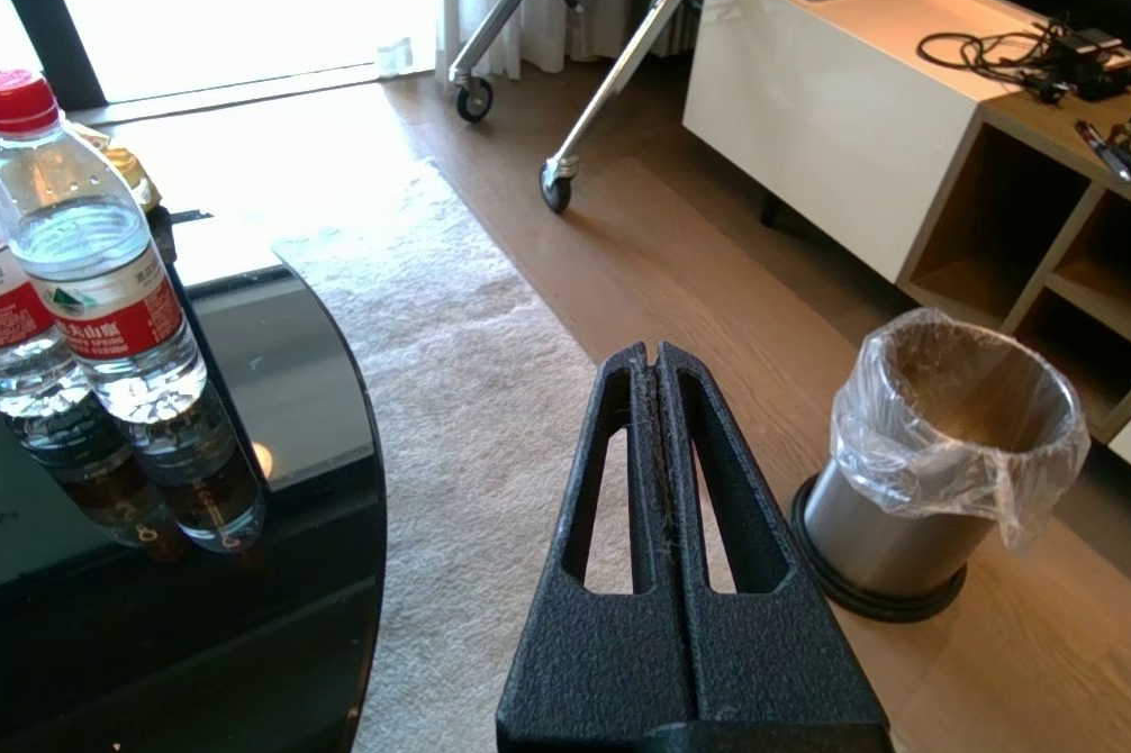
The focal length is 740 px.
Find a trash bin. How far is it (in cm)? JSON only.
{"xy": [905, 507], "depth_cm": 64.9}
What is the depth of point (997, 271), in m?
1.191
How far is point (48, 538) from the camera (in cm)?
41.6
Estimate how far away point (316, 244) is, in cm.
135.0
